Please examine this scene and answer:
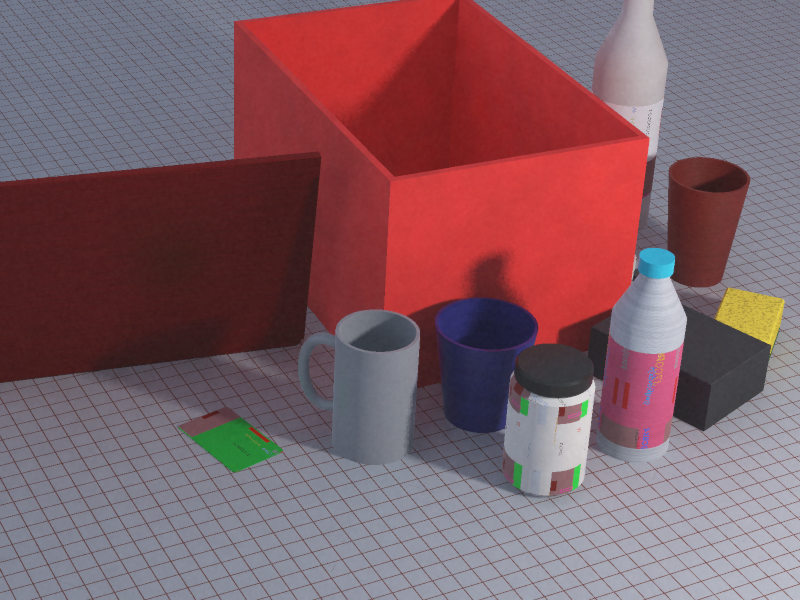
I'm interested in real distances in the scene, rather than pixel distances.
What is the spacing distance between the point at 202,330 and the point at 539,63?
17.03 inches

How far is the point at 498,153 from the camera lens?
193.6 cm

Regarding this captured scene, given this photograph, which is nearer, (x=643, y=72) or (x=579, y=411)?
(x=579, y=411)

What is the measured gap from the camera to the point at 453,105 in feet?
6.610

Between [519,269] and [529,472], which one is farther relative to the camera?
[519,269]

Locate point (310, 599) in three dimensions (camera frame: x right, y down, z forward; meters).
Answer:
(-0.070, 0.233, 1.428)

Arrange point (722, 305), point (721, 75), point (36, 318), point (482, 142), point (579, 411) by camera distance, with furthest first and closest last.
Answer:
1. point (721, 75)
2. point (482, 142)
3. point (722, 305)
4. point (36, 318)
5. point (579, 411)

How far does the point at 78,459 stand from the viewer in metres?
1.572

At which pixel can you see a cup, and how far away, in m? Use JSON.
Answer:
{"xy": [703, 217], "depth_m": 1.829}

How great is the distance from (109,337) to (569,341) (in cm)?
43.3

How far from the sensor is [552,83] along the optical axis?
1.801 metres

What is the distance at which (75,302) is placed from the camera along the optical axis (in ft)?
5.344

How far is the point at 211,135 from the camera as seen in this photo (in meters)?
2.134

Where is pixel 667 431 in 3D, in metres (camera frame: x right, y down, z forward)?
(0.235, 0.115, 1.607)

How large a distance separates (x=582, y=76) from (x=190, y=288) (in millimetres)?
843

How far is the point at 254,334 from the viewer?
1.719m

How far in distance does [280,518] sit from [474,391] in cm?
21.3

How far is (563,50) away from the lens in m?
2.404
